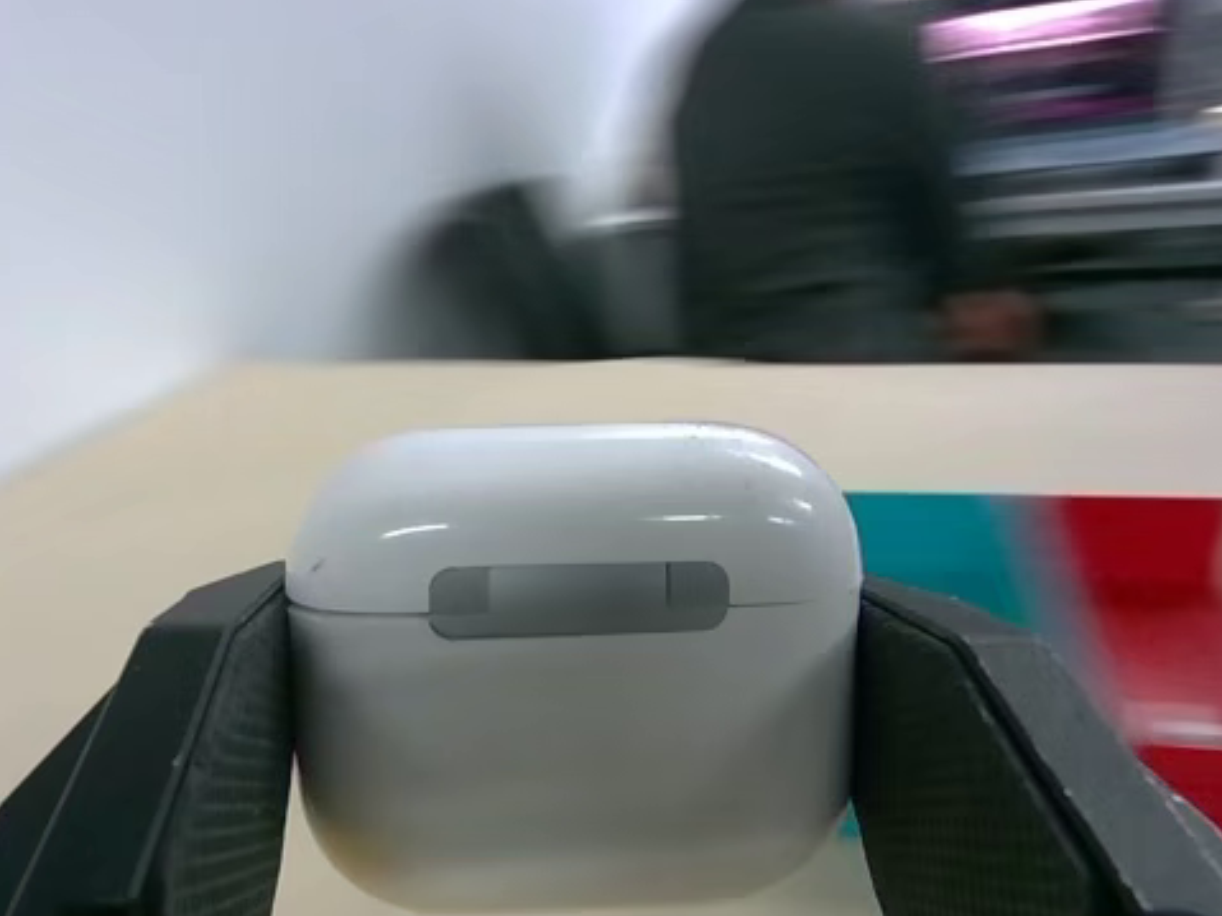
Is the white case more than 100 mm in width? No.
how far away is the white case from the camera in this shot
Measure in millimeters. 86
